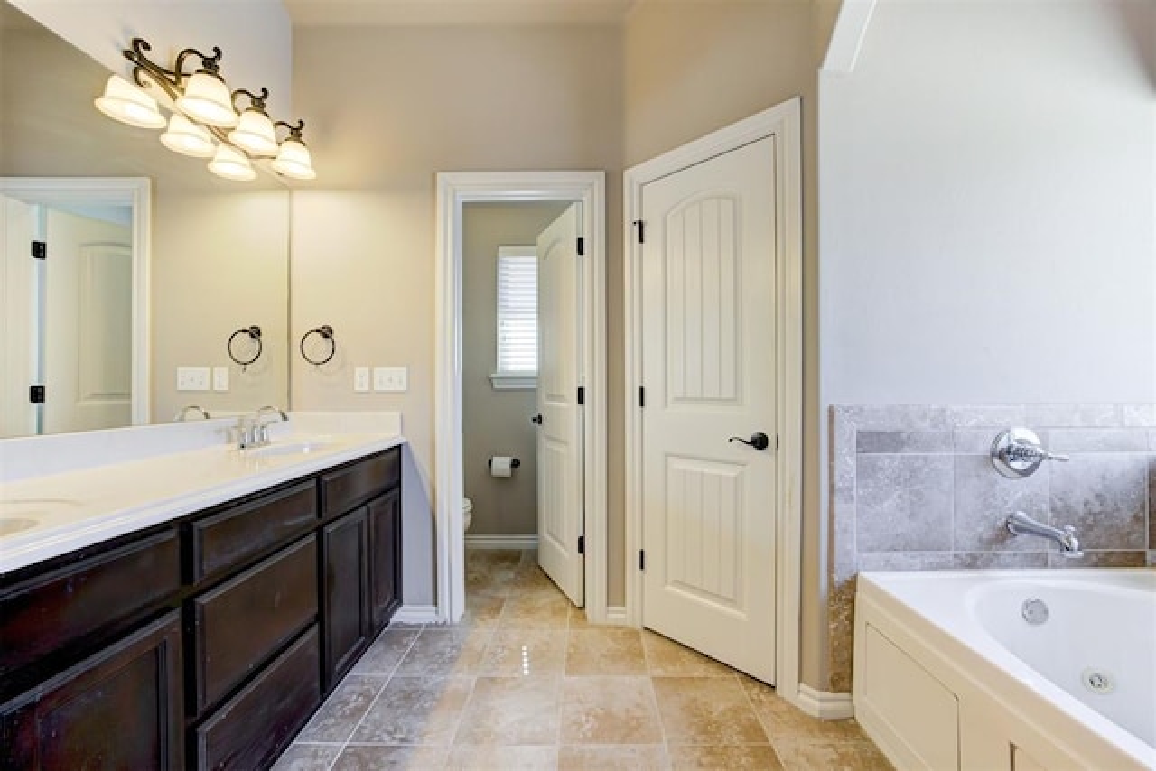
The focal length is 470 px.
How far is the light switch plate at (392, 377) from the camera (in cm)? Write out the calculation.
Edges: (372, 379), (408, 379)
Physical size ≈ 16.2 cm
Apparent size = 408 - 372 = 36 px
Depth = focal length × physical size / apparent size = 470 × 16.2 / 36 = 211.5 cm
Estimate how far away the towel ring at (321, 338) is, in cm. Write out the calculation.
Edges: (318, 325), (318, 367)
Physical size ≈ 18.7 cm
Apparent size = 367 - 325 = 42 px
Depth = focal length × physical size / apparent size = 470 × 18.7 / 42 = 209.3 cm
